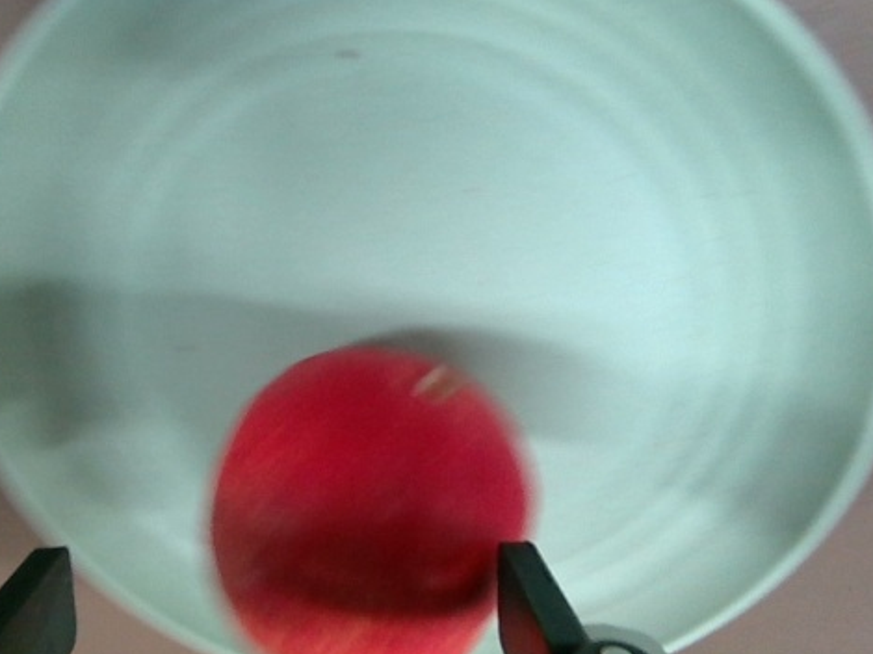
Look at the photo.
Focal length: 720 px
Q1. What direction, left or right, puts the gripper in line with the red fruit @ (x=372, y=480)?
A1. Right for the red fruit @ (x=372, y=480).

